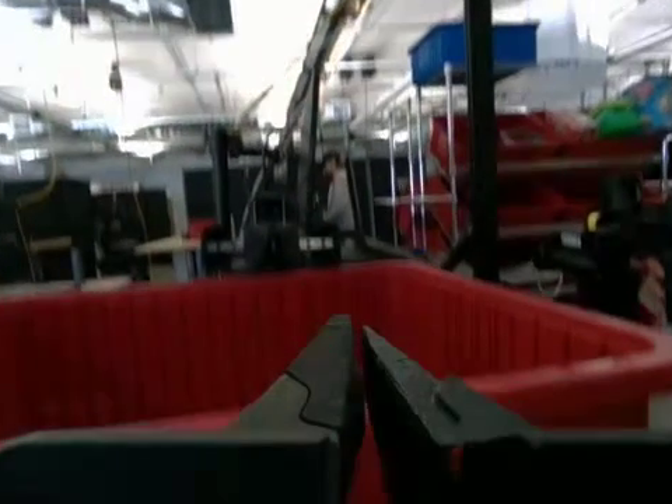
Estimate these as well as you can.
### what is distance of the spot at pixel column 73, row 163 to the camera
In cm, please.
464.7 cm

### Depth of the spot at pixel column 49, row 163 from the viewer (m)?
4.595 m

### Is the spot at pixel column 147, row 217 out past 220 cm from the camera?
yes

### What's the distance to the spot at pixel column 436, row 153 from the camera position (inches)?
97.9 in

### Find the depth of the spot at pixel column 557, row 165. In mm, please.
2349 mm

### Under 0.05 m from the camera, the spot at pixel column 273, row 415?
no

